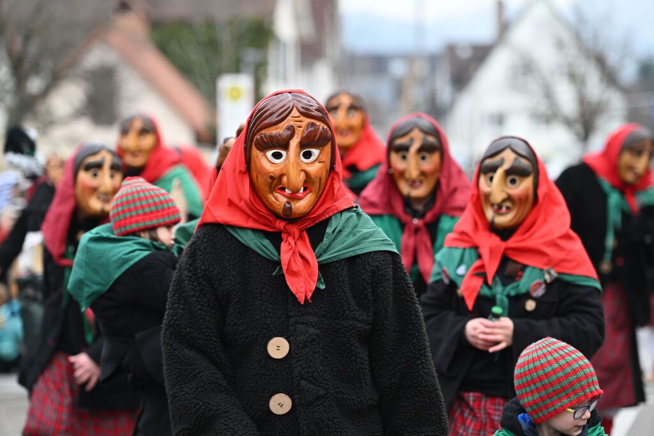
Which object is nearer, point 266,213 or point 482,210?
point 266,213

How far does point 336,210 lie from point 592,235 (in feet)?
12.1

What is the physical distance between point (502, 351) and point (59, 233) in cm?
249

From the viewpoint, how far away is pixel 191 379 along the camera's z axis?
3129 mm

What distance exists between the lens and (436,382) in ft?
10.8

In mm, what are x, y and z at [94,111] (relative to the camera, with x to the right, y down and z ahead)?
(-5297, -2427, 22781)

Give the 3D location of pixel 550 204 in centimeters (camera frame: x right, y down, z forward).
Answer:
(104, -6, 466)

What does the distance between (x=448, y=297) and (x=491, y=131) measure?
162 feet

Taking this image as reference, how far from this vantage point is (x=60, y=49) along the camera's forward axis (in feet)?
58.1

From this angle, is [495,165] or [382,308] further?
[495,165]

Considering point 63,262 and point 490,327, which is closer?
point 490,327

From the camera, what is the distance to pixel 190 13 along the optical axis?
3091cm

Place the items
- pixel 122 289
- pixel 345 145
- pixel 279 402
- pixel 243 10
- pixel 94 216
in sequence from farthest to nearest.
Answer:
pixel 243 10 > pixel 345 145 > pixel 94 216 > pixel 122 289 > pixel 279 402

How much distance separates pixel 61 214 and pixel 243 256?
8.24ft

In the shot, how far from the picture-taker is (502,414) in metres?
3.73

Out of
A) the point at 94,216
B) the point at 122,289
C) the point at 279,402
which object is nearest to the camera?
the point at 279,402

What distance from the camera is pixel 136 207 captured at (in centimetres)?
446

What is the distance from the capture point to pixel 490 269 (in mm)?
4500

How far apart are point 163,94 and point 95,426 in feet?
80.8

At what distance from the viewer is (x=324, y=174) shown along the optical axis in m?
3.29

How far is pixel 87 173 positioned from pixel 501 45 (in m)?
50.5

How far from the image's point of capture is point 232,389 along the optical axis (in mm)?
3166

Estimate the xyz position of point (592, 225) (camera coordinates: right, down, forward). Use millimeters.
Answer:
(1747, 50, 6590)
